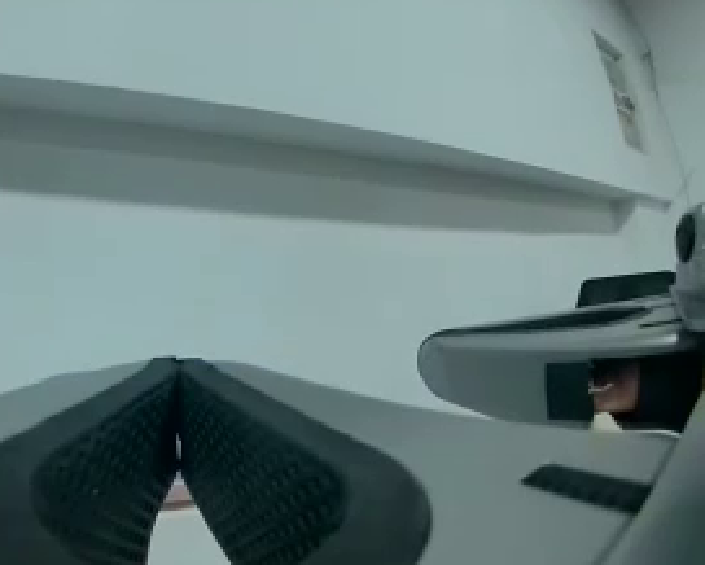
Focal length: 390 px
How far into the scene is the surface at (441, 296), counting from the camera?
1085 mm
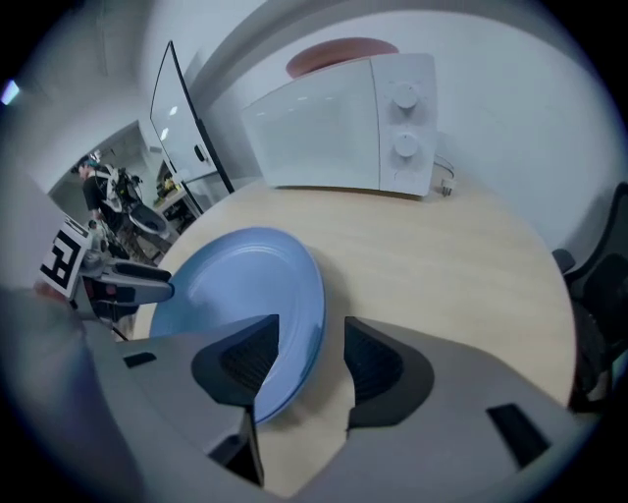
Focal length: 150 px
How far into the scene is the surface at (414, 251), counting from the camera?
183 mm
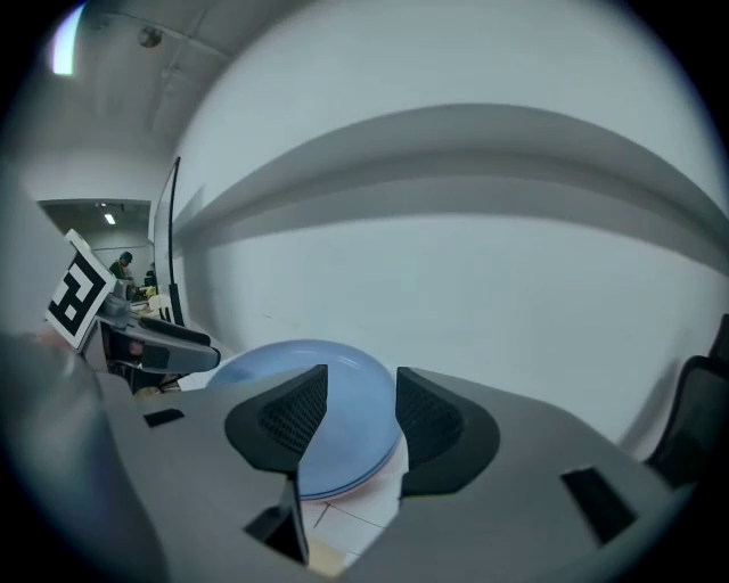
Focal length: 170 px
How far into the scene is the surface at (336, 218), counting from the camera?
487 mm
